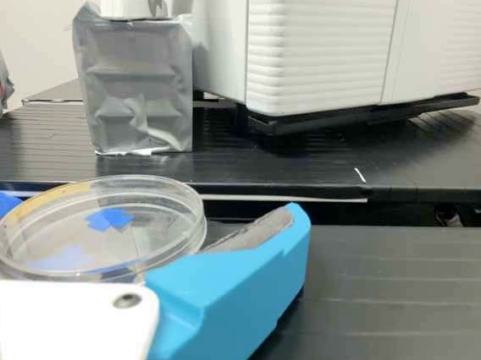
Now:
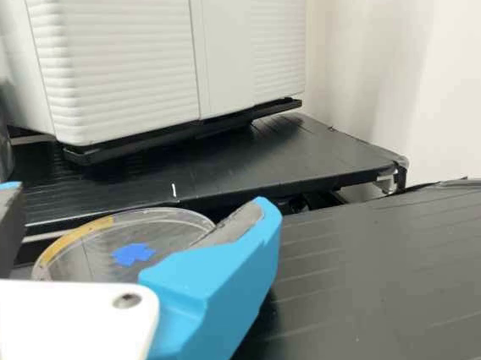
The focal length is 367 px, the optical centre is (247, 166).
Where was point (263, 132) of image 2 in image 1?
[433, 127]
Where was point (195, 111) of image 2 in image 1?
[377, 95]
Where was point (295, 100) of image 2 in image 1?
[471, 97]
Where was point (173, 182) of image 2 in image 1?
[355, 167]
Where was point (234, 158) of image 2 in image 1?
[414, 152]
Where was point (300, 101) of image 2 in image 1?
[477, 98]
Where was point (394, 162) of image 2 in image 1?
out of view
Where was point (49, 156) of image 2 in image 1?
[218, 122]
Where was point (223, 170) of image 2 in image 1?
[406, 163]
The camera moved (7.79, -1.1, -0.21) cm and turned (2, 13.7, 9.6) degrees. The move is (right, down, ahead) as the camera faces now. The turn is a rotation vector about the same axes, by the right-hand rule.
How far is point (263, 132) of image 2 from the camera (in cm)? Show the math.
Match in image 1: (433, 127)
Lens distortion: small
Without the rotation = (433, 127) rotated by (-2, -13.7, -9.6) degrees = (326, 122)
Parallax in x = 326 - 263 = 63 px
Pixels from centre = 326 - 247 = 79 px
Depth = (focal length * move right - pixels from centre * move ahead) / parallax = (367 * 7.79 - 79 * (-0.21)) / 63 = (2858.93 - (-16.59)) / 63 = 2875.52 / 63 = 45.6 cm
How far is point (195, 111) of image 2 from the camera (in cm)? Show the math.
Match in image 1: (377, 95)
Lens distortion: small
Without the rotation = (377, 95) rotated by (-2, -13.7, -9.6) degrees = (273, 99)
Parallax in x = 273 - 195 = 78 px
Pixels from centre = 273 - 247 = 26 px
Depth = (focal length * move right - pixels from centre * move ahead) / parallax = (367 * 7.79 - 26 * (-0.21)) / 78 = (2858.93 - (-5.46)) / 78 = 2864.39 / 78 = 36.7 cm
